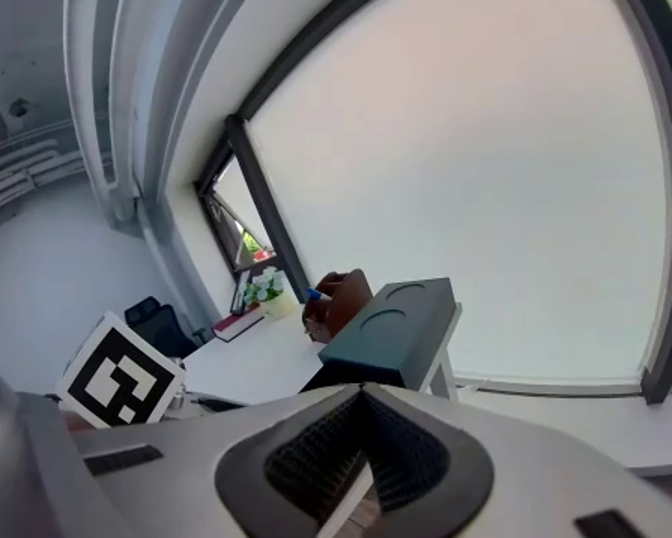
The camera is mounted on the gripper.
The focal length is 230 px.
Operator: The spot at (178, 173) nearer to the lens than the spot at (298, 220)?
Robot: No.
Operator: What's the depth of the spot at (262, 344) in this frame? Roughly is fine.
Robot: Estimated at 0.6 metres.
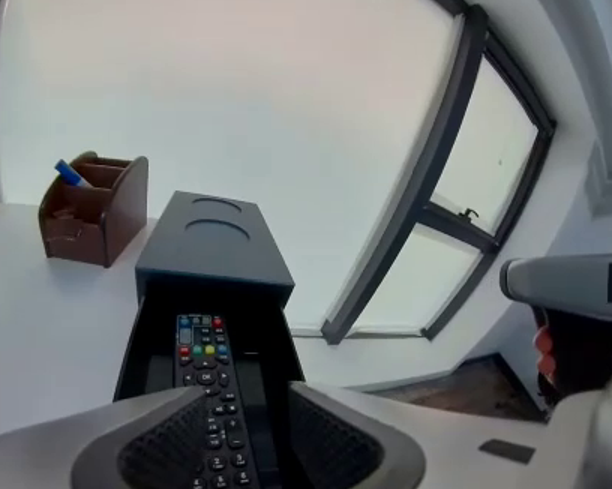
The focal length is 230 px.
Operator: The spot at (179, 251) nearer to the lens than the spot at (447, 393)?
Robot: Yes.
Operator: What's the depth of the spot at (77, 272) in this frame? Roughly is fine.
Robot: Estimated at 0.2 metres.
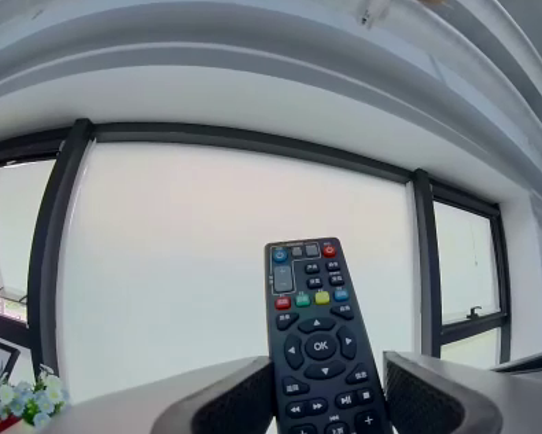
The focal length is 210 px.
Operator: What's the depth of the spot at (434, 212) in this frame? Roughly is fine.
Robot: Estimated at 0.9 metres.
